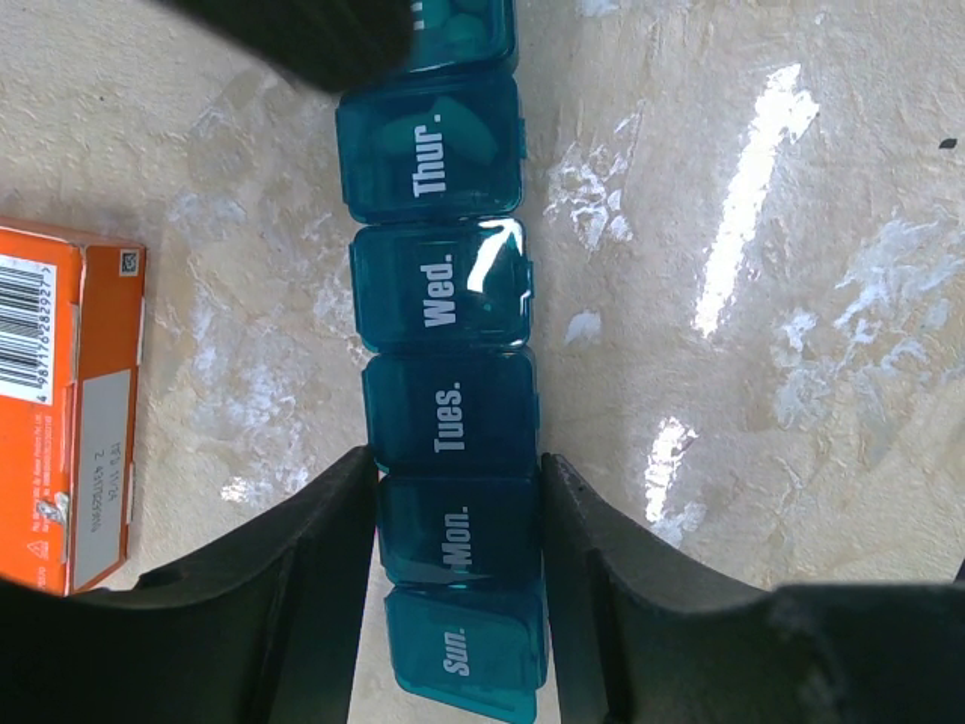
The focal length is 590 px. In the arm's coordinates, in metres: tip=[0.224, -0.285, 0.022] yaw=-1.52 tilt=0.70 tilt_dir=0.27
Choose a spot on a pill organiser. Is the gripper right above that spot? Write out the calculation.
Pill organiser: at (447, 392)
Spot straight below the gripper: (459, 463)
Offset right in the image ≈ 0.001 m
Offset up in the image ≈ 0.021 m
Image right, in the arm's axes = (cos(yaw), sin(yaw)) = (cos(-1.52), sin(-1.52)) = (0.051, -0.999)
Image up, in the arm's axes = (-sin(yaw), cos(yaw)) = (0.999, 0.051)
Move = offset right * image right + offset up * image up = 0.001 * (0.051, -0.999) + 0.021 * (0.999, 0.051) = (0.021, 0.000) m
Goal = tip + move = (0.224, -0.285) + (0.021, 0.000) = (0.245, -0.285) m
Length of the move = sqrt(0.021^2 + 0.000^2) = 0.021 m
Lined up (within 0.02 m)? 0.021 >= 0.02, so no
